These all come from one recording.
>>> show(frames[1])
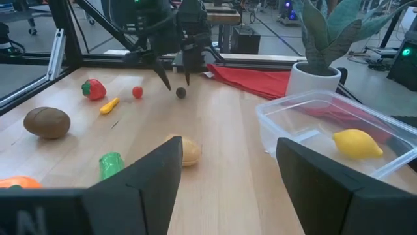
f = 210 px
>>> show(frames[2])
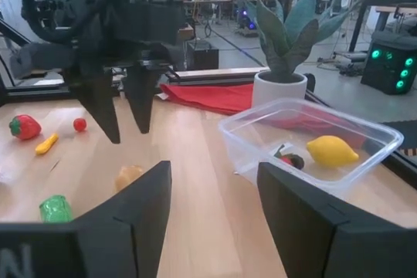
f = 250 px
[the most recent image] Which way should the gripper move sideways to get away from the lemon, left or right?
Left
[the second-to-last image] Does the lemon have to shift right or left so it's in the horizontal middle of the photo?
Left
